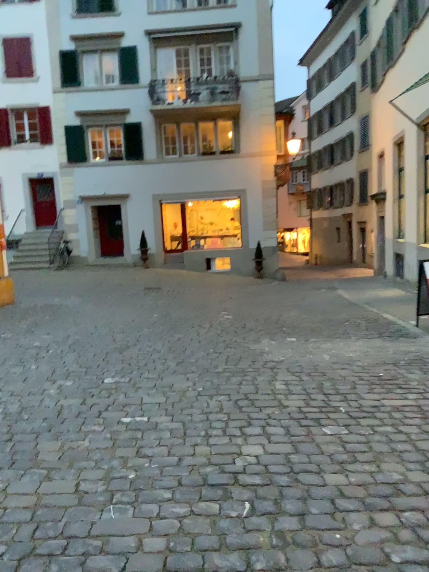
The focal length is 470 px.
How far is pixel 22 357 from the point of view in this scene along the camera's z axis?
4816mm

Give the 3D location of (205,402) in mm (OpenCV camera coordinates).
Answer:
(-62, 957, 3697)

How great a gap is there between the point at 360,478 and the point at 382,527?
42cm

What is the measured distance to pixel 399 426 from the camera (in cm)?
324

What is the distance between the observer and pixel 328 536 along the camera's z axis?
2.05 m

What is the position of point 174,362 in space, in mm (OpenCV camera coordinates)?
(-400, 839, 4824)

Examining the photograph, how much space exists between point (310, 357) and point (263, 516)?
289 centimetres

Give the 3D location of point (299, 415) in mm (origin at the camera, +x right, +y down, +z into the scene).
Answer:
(618, 979, 3406)

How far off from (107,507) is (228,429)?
1.10 metres

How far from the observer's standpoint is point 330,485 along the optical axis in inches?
96.7

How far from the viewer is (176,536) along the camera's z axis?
205 centimetres

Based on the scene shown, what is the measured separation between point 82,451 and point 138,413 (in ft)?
2.17

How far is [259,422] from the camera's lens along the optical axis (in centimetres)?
329

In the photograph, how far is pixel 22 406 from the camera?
357cm

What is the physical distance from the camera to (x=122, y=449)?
2.87 meters

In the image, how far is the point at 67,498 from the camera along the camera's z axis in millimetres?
2334
